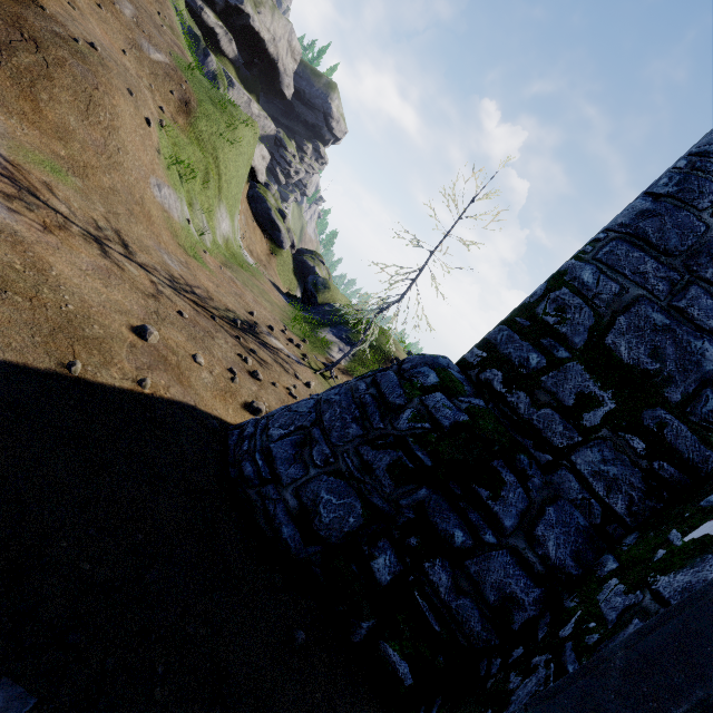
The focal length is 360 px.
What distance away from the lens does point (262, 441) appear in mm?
4598

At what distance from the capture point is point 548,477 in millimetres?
4219

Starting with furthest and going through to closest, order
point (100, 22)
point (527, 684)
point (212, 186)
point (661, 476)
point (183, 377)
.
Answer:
point (212, 186) > point (100, 22) > point (183, 377) > point (661, 476) > point (527, 684)

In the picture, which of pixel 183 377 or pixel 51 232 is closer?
pixel 183 377

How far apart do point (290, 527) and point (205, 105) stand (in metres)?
21.8

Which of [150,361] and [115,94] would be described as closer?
[150,361]

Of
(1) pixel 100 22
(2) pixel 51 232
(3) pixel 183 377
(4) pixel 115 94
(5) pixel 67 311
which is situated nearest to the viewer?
(5) pixel 67 311

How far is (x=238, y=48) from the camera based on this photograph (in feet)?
190

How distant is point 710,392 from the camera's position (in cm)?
377

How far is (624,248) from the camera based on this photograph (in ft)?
14.4

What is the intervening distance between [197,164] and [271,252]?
21.4 m

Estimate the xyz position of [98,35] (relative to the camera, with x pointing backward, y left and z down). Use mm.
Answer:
(-12461, 9015, -11234)

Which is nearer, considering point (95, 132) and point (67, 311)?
point (67, 311)

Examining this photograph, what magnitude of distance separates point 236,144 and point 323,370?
16818mm

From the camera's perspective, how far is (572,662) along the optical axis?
2.49m

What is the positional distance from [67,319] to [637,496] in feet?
22.1

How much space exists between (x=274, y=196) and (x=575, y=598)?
43.0m

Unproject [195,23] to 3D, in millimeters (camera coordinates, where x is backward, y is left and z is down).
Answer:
(-51188, 23114, -47748)

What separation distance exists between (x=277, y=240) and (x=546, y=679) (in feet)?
133

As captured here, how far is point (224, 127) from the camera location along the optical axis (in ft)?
62.5

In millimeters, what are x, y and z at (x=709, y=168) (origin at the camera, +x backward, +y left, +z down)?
(-4207, -4161, -2215)

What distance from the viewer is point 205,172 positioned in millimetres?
17531

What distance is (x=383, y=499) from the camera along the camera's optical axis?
13.3ft
